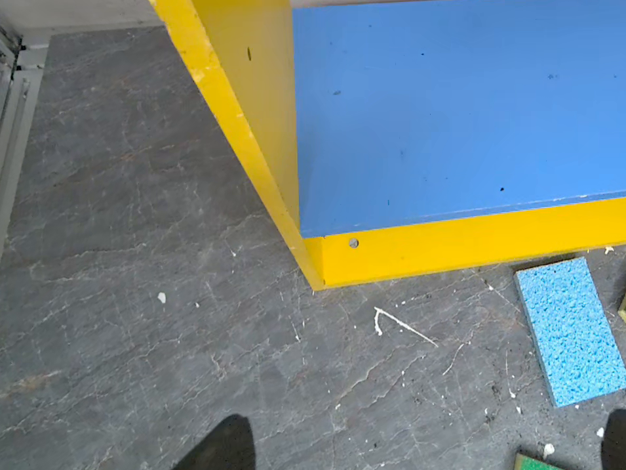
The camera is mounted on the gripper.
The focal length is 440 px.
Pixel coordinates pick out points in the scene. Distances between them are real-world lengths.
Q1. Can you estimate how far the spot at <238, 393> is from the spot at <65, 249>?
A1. About 22.2 cm

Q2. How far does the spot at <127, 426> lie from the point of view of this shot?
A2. About 44.4 cm

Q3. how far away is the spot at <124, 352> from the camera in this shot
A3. About 46.7 cm

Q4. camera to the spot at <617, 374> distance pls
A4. About 36.1 cm

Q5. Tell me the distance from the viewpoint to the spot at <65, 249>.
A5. About 51.2 cm

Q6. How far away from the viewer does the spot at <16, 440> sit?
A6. About 45.7 cm

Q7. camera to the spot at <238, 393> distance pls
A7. About 43.4 cm

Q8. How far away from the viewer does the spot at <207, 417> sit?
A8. About 43.4 cm

